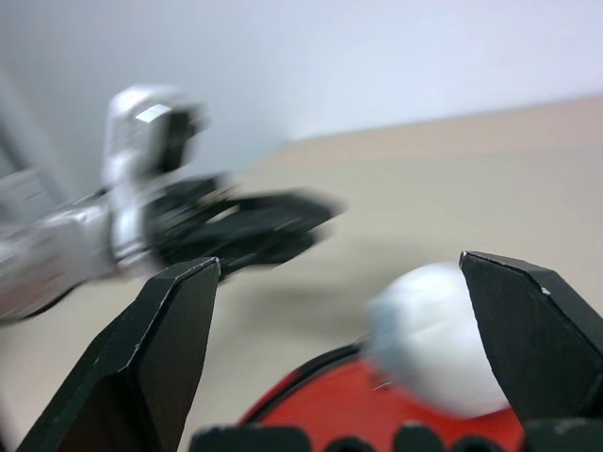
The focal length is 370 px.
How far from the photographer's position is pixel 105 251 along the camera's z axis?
24.0 centimetres

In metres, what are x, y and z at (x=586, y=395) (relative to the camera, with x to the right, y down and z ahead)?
(0.048, 0.028, 0.060)

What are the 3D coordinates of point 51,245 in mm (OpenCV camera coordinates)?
(-157, 13, 236)

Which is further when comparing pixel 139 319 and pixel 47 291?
pixel 47 291

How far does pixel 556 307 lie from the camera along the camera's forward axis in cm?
6.8

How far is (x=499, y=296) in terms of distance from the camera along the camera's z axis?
0.277 ft

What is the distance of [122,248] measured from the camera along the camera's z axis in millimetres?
233

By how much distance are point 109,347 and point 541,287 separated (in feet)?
0.263

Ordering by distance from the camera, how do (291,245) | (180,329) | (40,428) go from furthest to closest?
(291,245), (180,329), (40,428)

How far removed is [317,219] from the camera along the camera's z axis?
189mm

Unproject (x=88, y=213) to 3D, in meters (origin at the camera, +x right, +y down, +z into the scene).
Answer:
(-0.134, -0.008, 0.238)

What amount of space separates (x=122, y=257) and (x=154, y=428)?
7.57 inches

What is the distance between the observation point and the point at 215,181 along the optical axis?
229 millimetres

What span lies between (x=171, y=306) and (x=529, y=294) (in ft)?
0.232

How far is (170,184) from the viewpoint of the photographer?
0.770 feet

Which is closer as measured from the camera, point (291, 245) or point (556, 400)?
point (556, 400)

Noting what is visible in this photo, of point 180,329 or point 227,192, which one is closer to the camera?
point 180,329

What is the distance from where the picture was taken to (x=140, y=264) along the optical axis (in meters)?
0.235

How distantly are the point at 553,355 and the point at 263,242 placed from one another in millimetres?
149

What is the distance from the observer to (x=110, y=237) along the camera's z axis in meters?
0.236

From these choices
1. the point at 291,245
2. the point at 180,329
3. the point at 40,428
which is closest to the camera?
the point at 40,428

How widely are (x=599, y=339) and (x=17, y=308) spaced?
293mm

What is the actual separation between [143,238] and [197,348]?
0.165 meters
